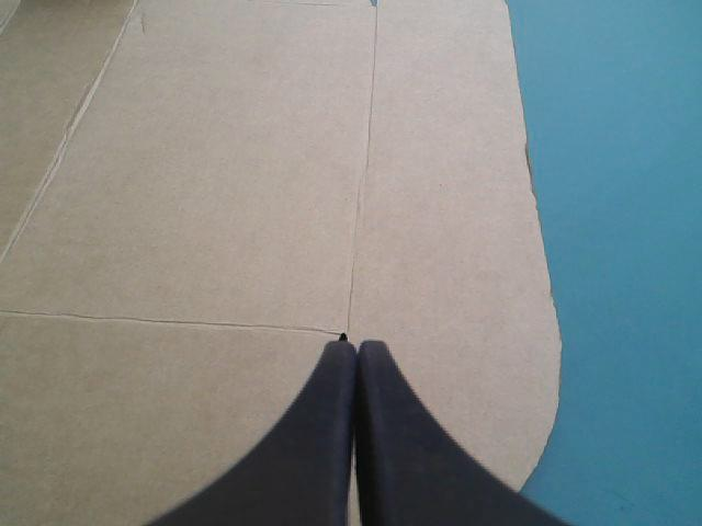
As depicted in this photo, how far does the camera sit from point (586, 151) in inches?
12.46

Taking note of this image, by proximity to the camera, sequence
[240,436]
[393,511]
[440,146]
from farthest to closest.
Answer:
[440,146] → [240,436] → [393,511]

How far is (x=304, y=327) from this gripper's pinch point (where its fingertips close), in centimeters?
13.4

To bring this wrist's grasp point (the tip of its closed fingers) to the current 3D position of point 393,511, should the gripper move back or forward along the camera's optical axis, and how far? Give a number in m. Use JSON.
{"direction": "back", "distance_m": 0.061}

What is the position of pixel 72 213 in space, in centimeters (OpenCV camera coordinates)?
(-14.8, -1.3, 29.3)

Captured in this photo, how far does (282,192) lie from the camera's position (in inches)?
11.83

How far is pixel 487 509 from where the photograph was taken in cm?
6.2

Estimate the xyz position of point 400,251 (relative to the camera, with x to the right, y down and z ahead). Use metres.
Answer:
(0.026, 0.007, 0.278)

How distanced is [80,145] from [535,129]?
0.269m

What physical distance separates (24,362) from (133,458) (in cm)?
7.1

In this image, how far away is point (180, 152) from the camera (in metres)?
0.317

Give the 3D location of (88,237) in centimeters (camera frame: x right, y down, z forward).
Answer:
(-13.6, 0.0, 28.4)

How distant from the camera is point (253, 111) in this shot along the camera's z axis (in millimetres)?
339

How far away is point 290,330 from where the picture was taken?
0.832ft

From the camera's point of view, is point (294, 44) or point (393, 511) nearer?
point (393, 511)

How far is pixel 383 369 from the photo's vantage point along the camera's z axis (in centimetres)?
10.3

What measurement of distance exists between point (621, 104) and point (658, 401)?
18.7cm

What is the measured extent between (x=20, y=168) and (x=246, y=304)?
6.37 inches

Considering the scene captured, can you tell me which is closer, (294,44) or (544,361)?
(544,361)

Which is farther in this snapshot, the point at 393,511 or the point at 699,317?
the point at 699,317

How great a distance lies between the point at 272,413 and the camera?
0.760 ft

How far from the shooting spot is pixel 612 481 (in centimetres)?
21.9

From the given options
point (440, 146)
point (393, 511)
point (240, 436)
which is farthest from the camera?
point (440, 146)

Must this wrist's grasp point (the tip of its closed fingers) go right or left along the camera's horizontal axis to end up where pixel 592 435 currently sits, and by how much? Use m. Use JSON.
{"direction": "right", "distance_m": 0.100}

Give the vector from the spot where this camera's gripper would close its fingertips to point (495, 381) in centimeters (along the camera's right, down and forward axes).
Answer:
(6.3, 3.2, 11.8)

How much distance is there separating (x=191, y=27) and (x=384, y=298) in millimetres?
255

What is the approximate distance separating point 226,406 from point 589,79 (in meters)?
0.295
